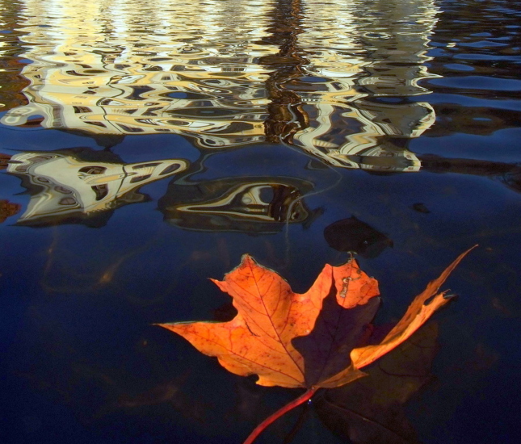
> Estimate how far from the lens the submerged dark shape at column 356, row 237 is. [meters]
0.436 m
> Check if the spot at pixel column 179, row 210 is closer to camera than the spot at pixel column 496, row 356.
nope
> From where this photo was taken, how far away is the spot at pixel column 32, row 192 in meters?
0.490 m
> how far is the spot at pixel column 118, row 379 from the submerged dark shape at column 356, row 237 in real life
[meters]
0.169 m
> i need the depth for the spot at pixel column 118, row 379
[meters]
0.351 m
